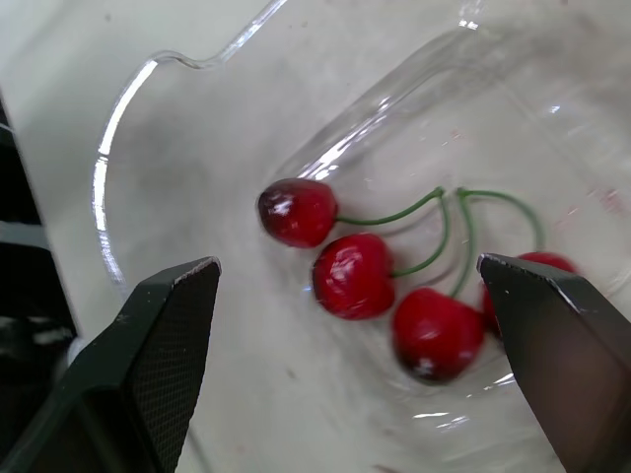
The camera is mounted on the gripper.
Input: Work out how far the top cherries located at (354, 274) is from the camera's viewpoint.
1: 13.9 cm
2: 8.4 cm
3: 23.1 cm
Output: 1
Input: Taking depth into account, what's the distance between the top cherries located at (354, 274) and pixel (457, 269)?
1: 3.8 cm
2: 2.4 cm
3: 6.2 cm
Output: 1
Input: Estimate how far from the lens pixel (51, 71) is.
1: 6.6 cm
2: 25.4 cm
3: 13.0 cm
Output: 2
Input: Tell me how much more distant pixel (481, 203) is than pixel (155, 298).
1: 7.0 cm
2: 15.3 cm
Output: 1
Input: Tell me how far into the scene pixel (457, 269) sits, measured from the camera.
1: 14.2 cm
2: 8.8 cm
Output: 1
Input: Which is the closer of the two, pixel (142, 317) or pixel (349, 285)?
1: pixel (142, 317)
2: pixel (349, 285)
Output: 1
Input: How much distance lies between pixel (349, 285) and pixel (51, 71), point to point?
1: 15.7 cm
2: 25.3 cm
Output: 2
